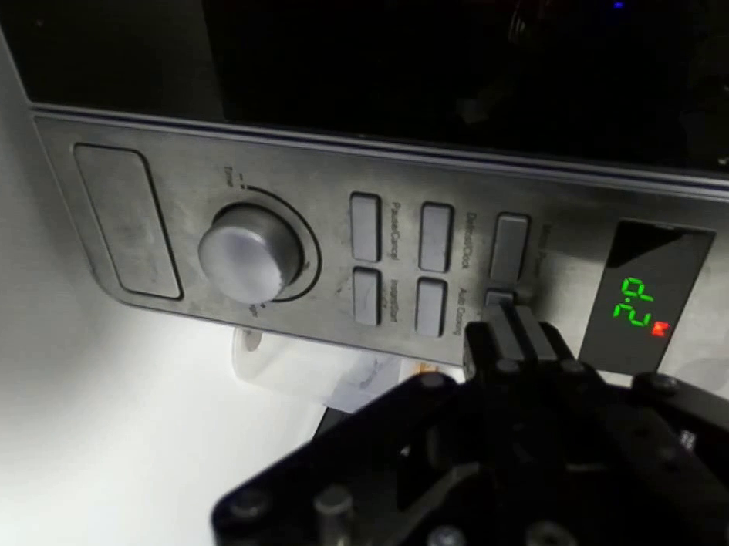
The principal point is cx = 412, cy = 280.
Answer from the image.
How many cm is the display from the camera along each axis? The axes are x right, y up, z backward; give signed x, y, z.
(6.7, -0.6, -15.9)
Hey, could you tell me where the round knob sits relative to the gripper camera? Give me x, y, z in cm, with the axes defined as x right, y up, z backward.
(-4.9, 0.8, -17.4)
